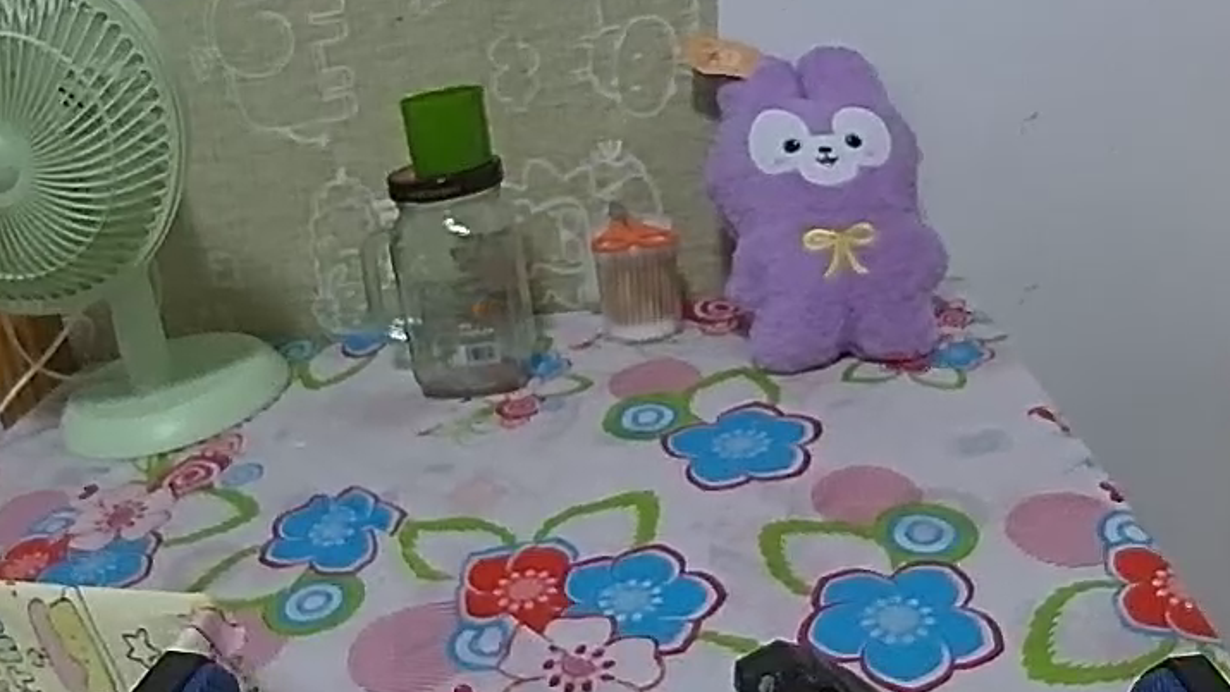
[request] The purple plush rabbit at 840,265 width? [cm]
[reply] Around 12.0 cm, I'd say.
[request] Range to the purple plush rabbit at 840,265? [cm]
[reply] 62.9 cm from the camera.
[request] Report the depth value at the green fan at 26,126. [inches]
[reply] About 19.3 in from the camera.
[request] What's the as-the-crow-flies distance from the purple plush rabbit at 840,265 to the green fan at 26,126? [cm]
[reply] The distance is about 48.0 cm.
